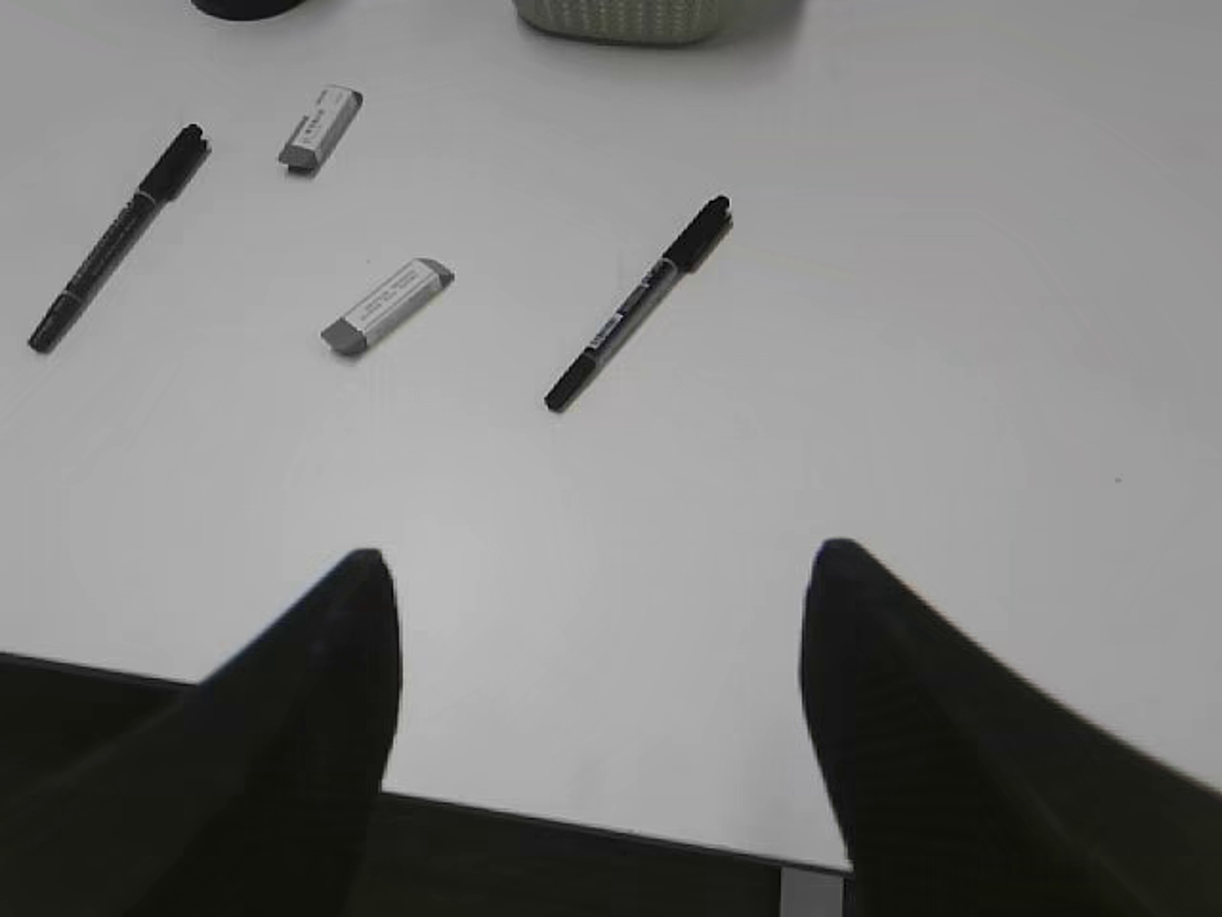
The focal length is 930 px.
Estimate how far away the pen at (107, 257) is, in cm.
45.5
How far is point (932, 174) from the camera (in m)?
0.459
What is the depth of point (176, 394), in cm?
40.0
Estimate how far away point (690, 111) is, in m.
0.485
